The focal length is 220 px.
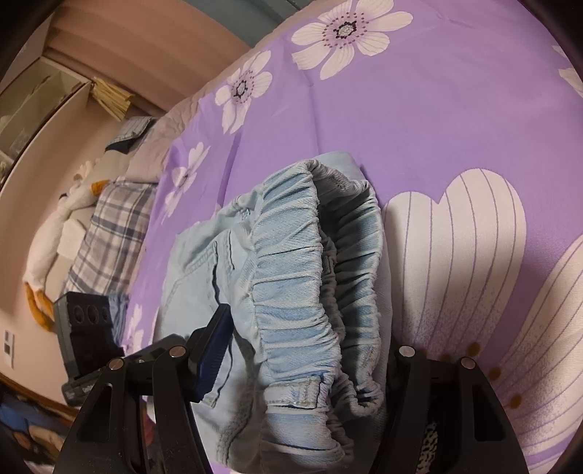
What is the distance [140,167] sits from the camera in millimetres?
797

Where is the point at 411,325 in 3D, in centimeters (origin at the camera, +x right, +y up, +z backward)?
(5.3, -3.3, -8.4)

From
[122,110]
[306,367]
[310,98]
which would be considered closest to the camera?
[306,367]

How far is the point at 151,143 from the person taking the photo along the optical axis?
2.730 feet

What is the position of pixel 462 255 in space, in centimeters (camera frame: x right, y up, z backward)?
(7.7, -0.2, -7.9)

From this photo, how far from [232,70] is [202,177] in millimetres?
795

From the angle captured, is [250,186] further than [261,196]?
Yes

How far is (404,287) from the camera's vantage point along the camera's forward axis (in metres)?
0.094

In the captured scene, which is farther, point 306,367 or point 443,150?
point 443,150

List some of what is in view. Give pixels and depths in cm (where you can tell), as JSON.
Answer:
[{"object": "bedspread", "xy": [418, 109], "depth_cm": 12.6}, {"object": "plaid pillow", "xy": [112, 233], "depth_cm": 70.7}, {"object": "white plush goose", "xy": [54, 248]}]

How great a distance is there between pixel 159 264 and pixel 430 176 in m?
0.496

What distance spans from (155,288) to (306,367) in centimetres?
43.3

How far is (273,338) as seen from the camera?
73 mm

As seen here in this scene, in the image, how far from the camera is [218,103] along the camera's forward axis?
1.637ft

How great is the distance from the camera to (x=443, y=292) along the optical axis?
80 millimetres

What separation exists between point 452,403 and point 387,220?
0.096 meters

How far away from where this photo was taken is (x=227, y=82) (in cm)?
46.7

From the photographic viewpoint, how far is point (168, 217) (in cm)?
55.1
